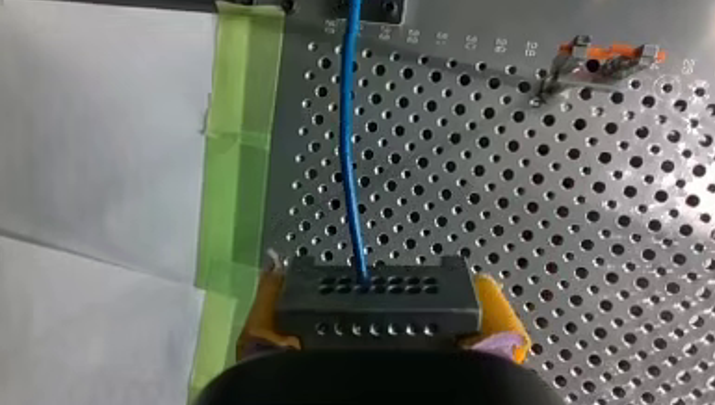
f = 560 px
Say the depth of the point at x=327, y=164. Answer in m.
0.42 m.
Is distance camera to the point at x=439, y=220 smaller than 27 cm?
No.
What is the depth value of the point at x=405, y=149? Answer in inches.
16 in.
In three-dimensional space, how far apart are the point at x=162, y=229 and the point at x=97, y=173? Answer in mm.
70 mm.
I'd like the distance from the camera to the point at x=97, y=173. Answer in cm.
45 cm.
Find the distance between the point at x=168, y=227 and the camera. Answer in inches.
18 in.
